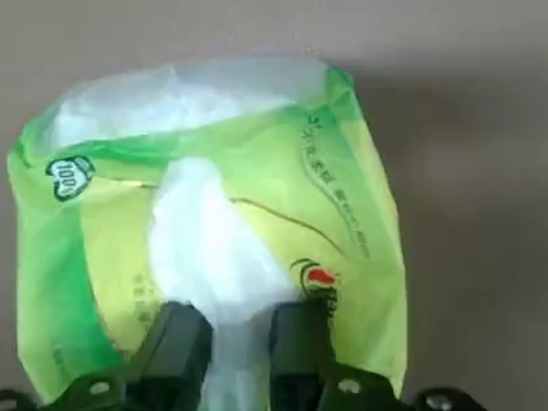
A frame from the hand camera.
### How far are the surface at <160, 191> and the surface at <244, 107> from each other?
Best guess: 3.4 cm.

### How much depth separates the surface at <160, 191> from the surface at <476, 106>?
2.6 cm.

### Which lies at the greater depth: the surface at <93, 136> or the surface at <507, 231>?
Probably the surface at <507, 231>.

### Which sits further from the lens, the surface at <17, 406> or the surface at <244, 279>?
The more distant is the surface at <244, 279>.

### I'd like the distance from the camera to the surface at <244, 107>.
Looks like 13.7 cm.

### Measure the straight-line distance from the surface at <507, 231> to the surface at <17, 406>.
The distance is about 15.7 cm.

